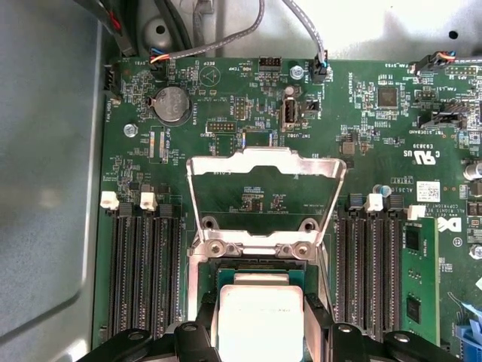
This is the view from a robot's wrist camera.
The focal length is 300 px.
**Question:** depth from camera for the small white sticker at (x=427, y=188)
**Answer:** ~16.6 cm

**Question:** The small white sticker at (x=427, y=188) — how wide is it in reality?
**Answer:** ~1.3 cm

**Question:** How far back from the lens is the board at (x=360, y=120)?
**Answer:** ~16.9 cm

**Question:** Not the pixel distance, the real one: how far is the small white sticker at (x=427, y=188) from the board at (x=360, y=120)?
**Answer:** ~5.4 cm

